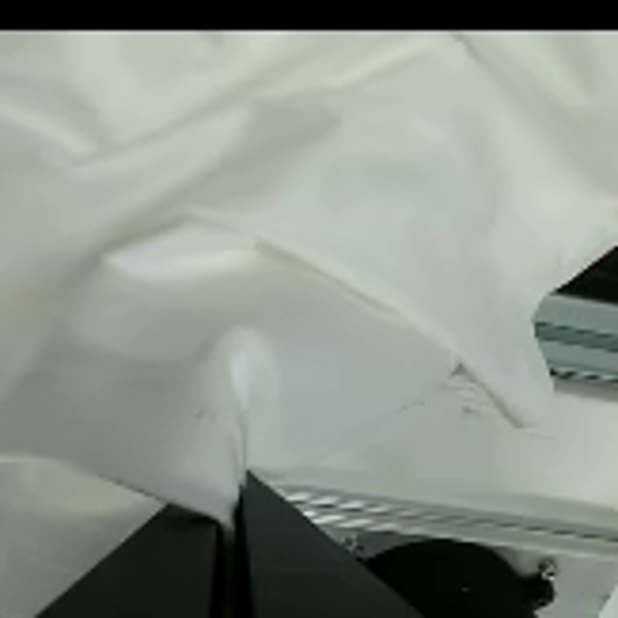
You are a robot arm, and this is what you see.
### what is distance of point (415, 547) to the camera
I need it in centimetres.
Around 41.0 cm

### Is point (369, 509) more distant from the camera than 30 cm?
Yep

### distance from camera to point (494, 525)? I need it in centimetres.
Around 43.0 cm

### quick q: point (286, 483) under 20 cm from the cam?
Nope

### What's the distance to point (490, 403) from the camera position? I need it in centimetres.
Around 40.6 cm

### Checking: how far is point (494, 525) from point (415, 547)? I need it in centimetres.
Around 4.5 cm

